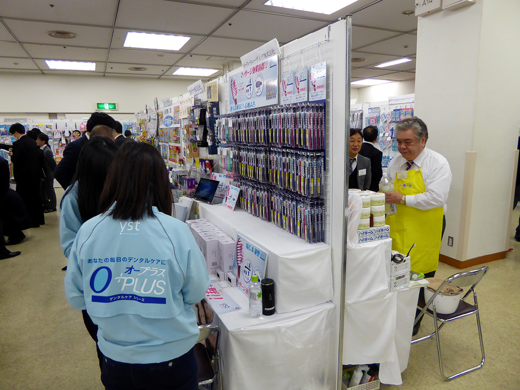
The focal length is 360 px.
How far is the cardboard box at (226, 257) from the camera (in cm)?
236.4
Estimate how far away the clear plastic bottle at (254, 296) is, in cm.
181.0
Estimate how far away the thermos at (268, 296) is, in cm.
188.3
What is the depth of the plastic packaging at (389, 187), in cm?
252.0
